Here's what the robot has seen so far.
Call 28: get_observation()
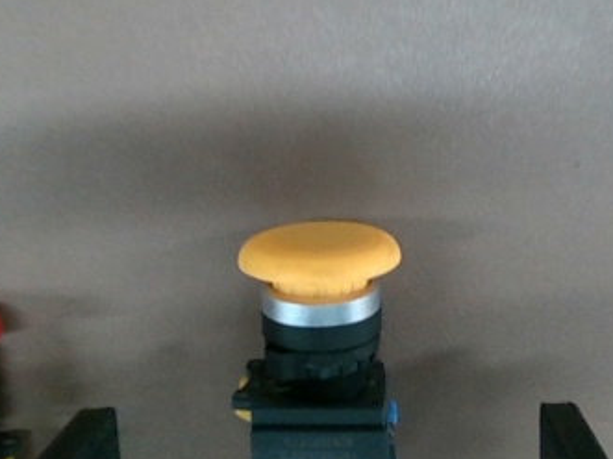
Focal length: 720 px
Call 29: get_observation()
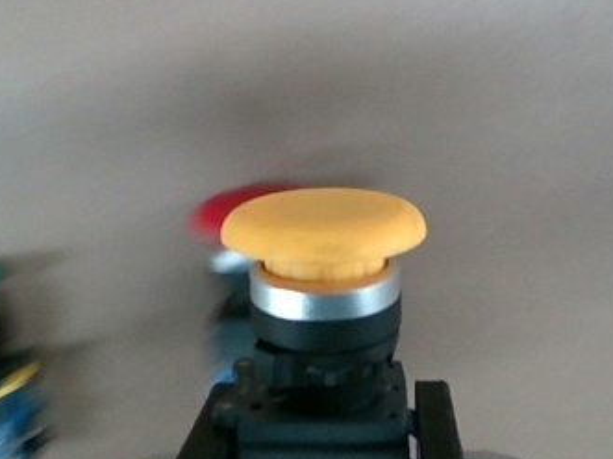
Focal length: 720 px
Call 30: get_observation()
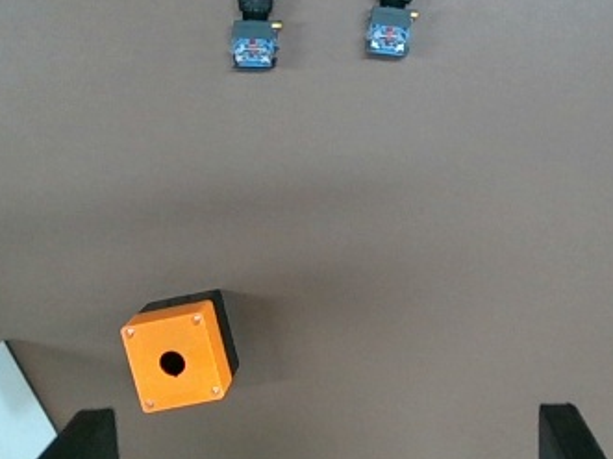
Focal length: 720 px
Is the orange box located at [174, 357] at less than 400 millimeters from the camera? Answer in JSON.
{"estimate": false}
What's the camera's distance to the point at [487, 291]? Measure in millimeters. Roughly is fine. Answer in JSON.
{"estimate_mm": 643}
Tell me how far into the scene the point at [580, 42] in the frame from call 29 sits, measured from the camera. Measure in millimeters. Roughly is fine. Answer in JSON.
{"estimate_mm": 228}
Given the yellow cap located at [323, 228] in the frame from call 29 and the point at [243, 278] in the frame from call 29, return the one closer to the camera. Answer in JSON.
{"estimate": "yellow cap located at [323, 228] in the frame from call 29"}
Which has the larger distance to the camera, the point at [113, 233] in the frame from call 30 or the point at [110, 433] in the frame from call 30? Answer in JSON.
{"estimate": "point at [113, 233] in the frame from call 30"}
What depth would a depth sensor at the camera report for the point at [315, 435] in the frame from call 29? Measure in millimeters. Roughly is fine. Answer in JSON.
{"estimate_mm": 141}
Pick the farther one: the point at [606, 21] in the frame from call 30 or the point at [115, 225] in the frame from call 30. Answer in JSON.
{"estimate": "point at [115, 225] in the frame from call 30"}
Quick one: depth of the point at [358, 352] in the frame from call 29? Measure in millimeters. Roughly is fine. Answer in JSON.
{"estimate_mm": 141}
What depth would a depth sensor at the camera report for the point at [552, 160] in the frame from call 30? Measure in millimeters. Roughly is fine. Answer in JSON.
{"estimate_mm": 608}
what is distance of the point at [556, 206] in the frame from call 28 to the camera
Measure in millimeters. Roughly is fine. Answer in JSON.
{"estimate_mm": 189}
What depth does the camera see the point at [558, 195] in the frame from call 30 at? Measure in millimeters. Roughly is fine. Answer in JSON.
{"estimate_mm": 614}
